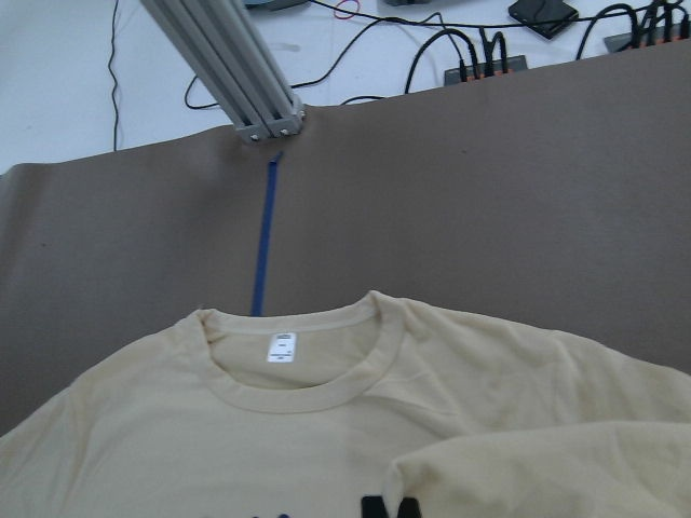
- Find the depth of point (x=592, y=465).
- I'd estimate 9.3 inches.
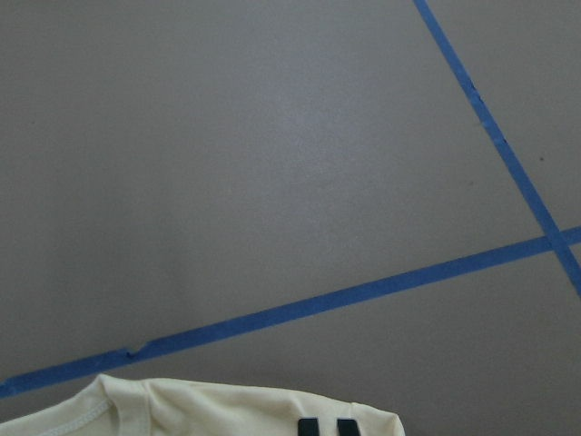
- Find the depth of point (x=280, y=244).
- I'd estimate 10.5 inches.
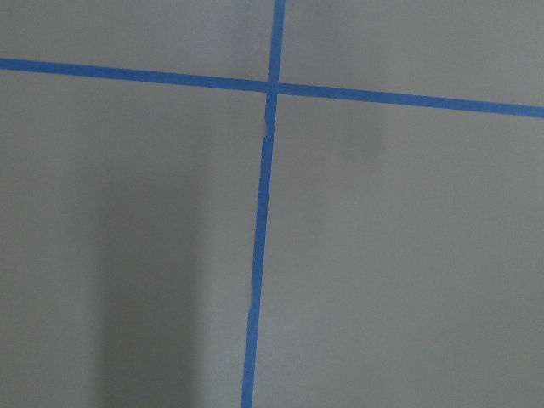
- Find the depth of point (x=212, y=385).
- I'd estimate 14.1 inches.
